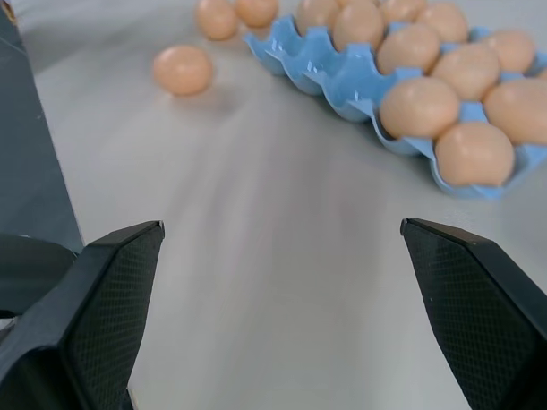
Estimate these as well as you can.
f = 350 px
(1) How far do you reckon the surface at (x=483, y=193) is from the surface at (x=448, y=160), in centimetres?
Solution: ~2.5 cm
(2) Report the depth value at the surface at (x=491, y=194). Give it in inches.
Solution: ~7.4 in
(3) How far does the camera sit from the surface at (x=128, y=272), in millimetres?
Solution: ~75 mm
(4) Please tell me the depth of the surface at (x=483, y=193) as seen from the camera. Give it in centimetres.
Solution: ~18.8 cm
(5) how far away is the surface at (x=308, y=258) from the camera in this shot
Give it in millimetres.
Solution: ~201 mm
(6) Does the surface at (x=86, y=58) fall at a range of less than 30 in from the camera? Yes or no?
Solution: yes
